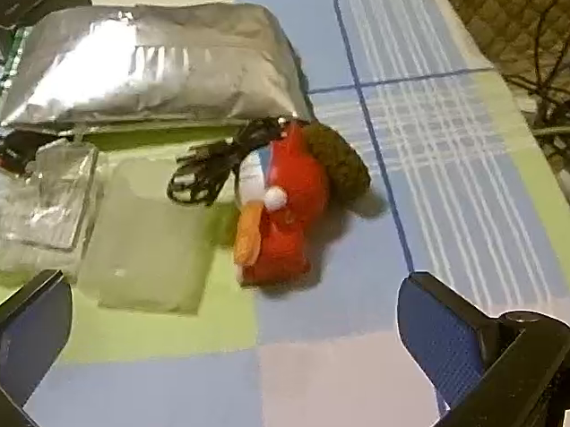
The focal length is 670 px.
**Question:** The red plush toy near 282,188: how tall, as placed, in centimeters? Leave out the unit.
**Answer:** 4.5

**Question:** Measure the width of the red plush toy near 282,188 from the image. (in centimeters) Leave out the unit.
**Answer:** 4.1

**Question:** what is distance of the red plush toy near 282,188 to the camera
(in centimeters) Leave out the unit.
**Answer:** 30.7

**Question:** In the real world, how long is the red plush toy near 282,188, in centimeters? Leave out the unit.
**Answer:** 7.6

